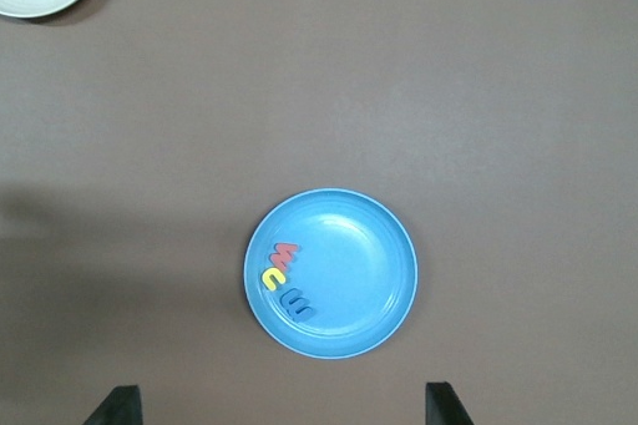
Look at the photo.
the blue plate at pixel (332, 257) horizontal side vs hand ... Right
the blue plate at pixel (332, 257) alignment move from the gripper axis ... Right 0.03 m, then down 0.04 m
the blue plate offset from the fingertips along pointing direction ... 0.40 m
